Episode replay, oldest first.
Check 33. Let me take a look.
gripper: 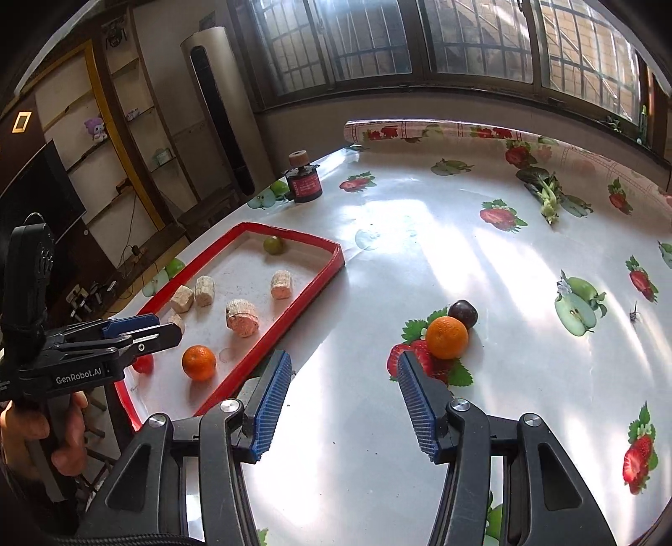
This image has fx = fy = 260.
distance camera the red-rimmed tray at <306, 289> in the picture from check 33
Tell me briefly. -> 9.9 inches, roughly.
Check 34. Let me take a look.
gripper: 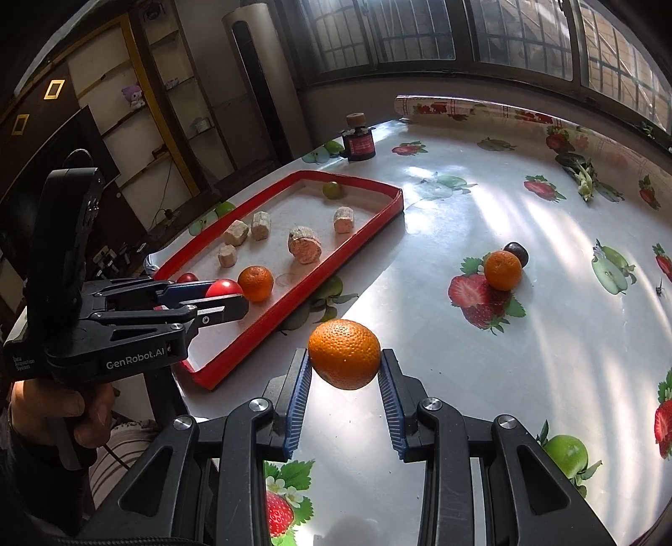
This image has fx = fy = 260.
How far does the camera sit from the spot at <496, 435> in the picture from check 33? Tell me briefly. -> Maybe 2.5 inches.
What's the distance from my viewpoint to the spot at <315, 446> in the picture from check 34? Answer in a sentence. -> I'd say 6.2 inches.
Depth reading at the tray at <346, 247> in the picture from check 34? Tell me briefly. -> About 9.6 inches from the camera.
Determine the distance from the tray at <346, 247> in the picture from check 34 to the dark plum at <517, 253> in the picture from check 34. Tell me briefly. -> Close to 6.5 inches.
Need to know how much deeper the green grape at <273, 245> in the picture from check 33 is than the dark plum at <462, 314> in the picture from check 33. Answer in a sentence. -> It's 5.3 inches farther away.
